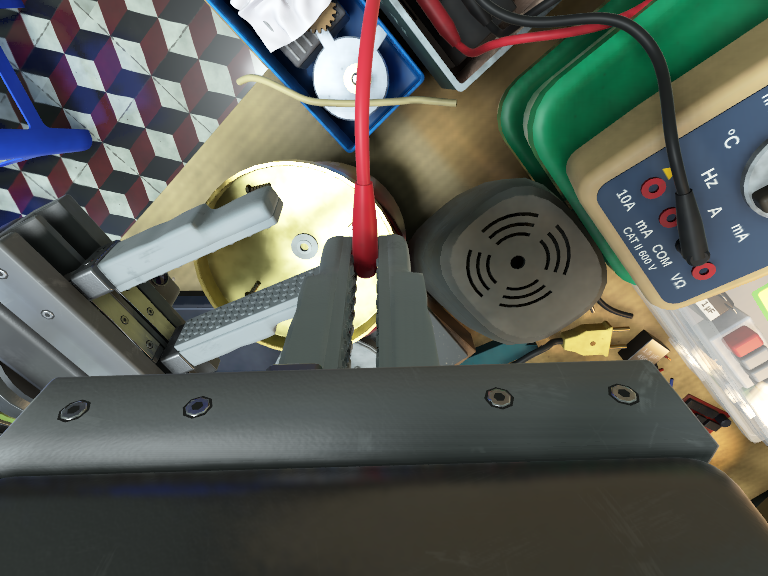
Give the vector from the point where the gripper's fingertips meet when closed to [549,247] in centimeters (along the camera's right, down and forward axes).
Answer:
(9.6, -1.1, 6.7)

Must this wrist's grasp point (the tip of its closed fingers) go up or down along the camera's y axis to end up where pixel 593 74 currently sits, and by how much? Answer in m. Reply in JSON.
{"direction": "up", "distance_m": 0.089}

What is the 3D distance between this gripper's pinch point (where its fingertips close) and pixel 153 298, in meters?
0.12

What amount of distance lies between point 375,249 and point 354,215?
1.4 cm

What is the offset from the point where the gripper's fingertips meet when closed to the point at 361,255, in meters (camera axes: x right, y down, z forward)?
(-0.001, 0.000, -0.019)

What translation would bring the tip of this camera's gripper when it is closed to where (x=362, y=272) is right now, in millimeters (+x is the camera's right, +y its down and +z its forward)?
(-1, 6, -15)

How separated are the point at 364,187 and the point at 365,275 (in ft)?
0.10

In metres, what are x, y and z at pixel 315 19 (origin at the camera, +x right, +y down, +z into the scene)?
(-0.041, -0.161, 0.255)

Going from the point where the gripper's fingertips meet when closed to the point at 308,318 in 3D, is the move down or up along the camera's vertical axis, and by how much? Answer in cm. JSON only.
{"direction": "down", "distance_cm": 1.9}

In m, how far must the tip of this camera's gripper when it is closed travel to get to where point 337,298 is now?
0.04

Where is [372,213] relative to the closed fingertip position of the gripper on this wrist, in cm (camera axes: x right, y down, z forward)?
(0.3, -1.3, -2.5)

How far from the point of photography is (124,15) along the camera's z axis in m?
0.86

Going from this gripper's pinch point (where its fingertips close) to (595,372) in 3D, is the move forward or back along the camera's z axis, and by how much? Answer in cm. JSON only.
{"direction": "back", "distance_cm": 8.8}

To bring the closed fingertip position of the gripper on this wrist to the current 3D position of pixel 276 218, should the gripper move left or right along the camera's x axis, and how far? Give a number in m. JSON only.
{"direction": "left", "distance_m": 0.035}

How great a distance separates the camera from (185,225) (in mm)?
162

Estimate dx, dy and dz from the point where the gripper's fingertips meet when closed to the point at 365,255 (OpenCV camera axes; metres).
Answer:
(0.000, 0.000, -0.019)

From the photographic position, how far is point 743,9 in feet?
0.62

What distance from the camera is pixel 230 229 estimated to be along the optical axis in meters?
0.16

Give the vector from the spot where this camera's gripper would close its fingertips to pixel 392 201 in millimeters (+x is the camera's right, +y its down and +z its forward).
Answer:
(13, -55, 165)
